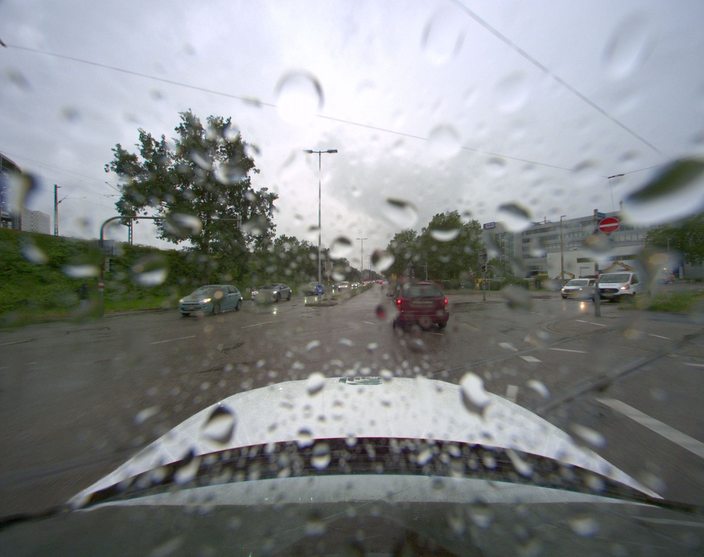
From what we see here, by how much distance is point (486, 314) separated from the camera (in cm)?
1150

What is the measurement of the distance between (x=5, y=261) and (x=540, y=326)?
31494mm

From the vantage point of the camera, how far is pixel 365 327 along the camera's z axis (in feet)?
27.2

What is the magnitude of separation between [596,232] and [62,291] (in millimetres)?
29954

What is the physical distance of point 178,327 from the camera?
30.3 feet

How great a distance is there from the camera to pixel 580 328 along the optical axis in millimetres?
7653

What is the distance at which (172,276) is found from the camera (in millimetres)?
31408

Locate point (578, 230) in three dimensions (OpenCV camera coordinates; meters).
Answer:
(9.24, -1.91, 11.00)

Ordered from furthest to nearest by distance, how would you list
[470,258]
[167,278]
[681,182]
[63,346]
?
1. [470,258]
2. [167,278]
3. [681,182]
4. [63,346]

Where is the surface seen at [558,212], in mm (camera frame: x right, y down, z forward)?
(8635, -2707, 11272)

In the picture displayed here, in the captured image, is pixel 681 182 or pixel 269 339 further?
pixel 681 182

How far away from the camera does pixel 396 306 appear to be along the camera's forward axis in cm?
747

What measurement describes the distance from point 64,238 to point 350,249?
29.0 meters

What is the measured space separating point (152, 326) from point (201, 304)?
3005 mm

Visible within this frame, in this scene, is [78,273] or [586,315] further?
[78,273]

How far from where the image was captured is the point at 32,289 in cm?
1566

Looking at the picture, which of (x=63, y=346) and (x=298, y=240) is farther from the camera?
(x=298, y=240)

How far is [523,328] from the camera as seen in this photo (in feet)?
26.2

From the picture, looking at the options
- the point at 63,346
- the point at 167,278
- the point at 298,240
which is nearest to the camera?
the point at 63,346

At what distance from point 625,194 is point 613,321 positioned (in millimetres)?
4848

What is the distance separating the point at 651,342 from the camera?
596 cm

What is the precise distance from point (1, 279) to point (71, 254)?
9.04 meters

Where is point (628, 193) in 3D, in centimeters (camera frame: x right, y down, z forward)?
(1022, -309, 990)
